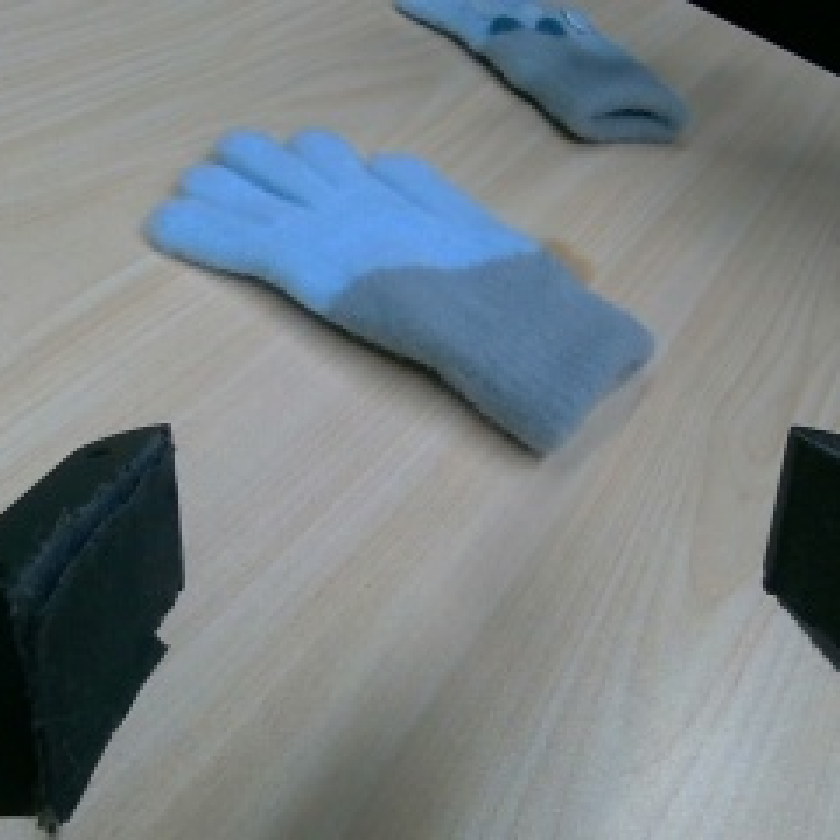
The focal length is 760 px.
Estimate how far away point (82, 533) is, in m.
0.072
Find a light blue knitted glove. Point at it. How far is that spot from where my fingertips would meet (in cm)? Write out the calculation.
Where the fingertips would meet: pixel (474, 470), depth ≈ 11.4 cm
Light blue knitted glove: pixel (355, 232), depth ≈ 20.7 cm
Ahead = object depth − fingertip depth = 20.7 − 11.4 = 9.3 cm
Right of the fingertips ≈ -2.4 cm
Down from the fingertips ≈ -5.9 cm
Straight-line distance = √(ahead² + right² + down²) = √(9.3² + (-2.4)² + (-5.9)²) = 11.3 cm
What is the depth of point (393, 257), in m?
0.203
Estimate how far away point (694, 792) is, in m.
0.143
